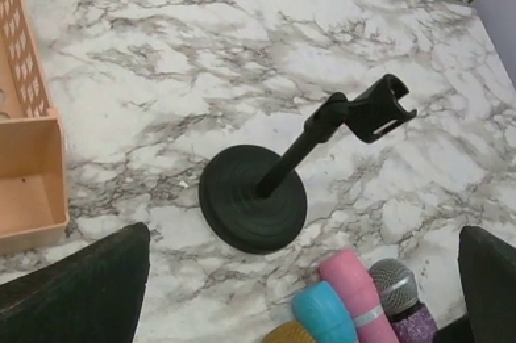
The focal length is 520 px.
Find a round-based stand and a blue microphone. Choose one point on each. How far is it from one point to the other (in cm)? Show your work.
Round-based stand: at (259, 225), depth ≈ 48.7 cm
Blue microphone: at (320, 310), depth ≈ 45.3 cm
Offset across the image ≈ 9.2 cm
Depth offset = 48.7 - 45.3 = 3.4 cm
Distance = √(offset across the image² + depth offset²) = √(9.2² + 3.4²) = 9.8 cm
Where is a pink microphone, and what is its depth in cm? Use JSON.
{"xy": [344, 271], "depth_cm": 48.6}
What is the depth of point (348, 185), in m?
0.591
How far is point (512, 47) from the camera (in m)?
0.947
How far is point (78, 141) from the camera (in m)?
0.443
